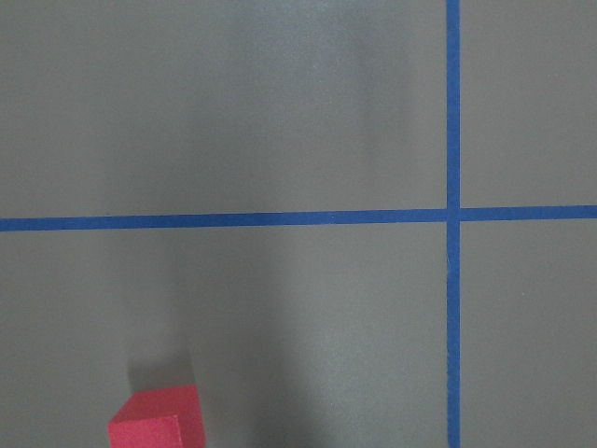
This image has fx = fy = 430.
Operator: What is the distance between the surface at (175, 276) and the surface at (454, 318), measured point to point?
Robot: ~0.228 meters
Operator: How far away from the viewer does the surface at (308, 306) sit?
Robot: ~0.349 meters
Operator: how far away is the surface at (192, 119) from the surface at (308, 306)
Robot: ~0.177 meters
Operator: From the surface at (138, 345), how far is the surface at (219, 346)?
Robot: ~0.067 meters
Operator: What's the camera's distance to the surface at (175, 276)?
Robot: ~0.350 meters
